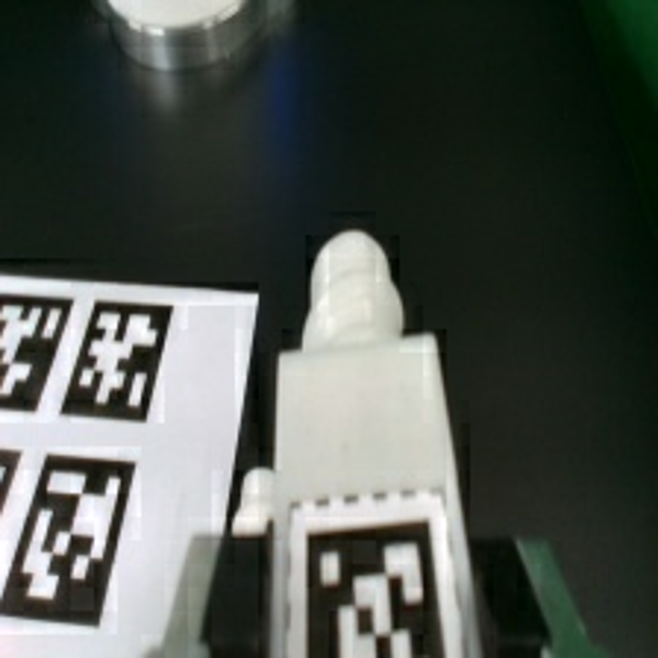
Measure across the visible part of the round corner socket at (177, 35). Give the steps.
Physical size ≈ 11.3 cm
Edges: (116, 35), (251, 35)
Size in the image = 251 − 116 = 135 px
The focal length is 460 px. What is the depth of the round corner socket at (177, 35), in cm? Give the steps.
Distance = focal length × physical size / size in the image = 460 × 11.3 / 135 = 38.5 cm
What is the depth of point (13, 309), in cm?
28.0
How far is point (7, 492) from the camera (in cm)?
23.2
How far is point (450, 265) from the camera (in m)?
0.29
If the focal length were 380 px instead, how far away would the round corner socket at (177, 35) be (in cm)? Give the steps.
Distance = focal length × physical size / size in the image = 380 × 11.3 / 135 = 31.8 cm
